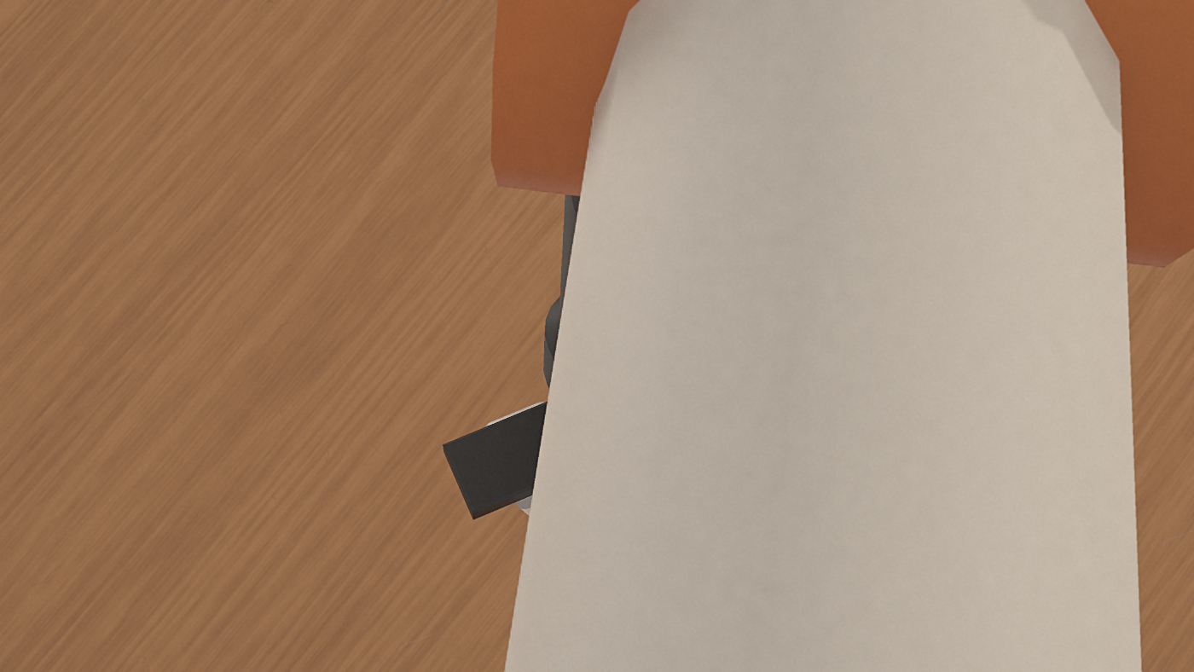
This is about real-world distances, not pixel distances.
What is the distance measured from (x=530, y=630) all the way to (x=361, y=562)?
1353mm

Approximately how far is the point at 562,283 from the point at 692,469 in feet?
0.628

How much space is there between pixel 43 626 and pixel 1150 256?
133.1 centimetres

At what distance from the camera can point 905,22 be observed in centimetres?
21.7

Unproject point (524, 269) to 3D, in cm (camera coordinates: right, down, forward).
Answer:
(-4.8, -4.5, 160.5)

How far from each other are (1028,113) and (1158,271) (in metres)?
1.441

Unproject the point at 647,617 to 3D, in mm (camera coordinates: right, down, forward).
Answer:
(4, 21, 181)

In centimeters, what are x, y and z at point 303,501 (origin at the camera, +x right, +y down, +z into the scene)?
(-18.9, 10.6, 154.6)

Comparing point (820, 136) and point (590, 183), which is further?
point (590, 183)

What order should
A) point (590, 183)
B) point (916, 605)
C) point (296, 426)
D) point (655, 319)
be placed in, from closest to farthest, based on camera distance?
point (916, 605)
point (655, 319)
point (590, 183)
point (296, 426)

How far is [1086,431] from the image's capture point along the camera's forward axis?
0.198 meters

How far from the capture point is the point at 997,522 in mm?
185

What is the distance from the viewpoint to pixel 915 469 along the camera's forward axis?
185 mm

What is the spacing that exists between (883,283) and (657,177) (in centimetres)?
2.7

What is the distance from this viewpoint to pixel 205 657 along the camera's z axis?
59.45 inches

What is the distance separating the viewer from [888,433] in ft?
0.615

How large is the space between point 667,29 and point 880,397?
5.4cm

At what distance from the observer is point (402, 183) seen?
1.625 metres

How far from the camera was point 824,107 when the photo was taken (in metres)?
0.210

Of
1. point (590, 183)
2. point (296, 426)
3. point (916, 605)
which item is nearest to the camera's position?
point (916, 605)

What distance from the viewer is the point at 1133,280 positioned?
1613 millimetres

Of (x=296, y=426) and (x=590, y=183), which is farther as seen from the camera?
(x=296, y=426)

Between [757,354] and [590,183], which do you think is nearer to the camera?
[757,354]
